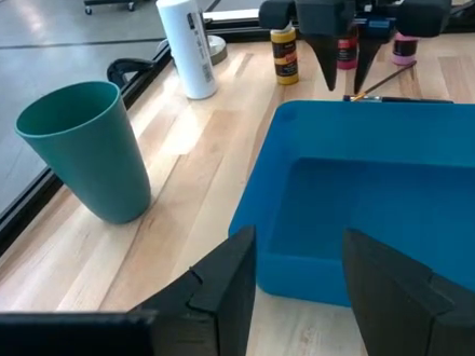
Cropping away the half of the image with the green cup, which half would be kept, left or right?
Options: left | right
right
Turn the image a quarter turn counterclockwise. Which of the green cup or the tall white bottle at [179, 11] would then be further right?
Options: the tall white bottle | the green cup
the green cup
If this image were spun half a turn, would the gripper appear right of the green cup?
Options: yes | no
no
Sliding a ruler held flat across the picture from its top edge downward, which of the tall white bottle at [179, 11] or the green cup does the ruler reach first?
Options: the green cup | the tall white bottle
the tall white bottle
